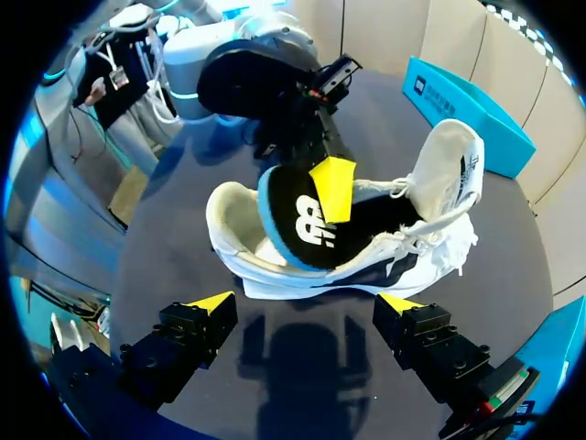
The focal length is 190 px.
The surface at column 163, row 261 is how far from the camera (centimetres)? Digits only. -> 21.2
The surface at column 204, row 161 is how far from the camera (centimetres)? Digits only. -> 30.0
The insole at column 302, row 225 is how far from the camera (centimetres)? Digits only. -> 10.7
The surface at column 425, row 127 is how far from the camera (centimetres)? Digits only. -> 36.0
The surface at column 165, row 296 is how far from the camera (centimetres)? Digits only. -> 18.9
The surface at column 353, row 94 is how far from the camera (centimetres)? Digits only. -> 42.5
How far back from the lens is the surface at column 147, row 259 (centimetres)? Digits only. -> 21.2
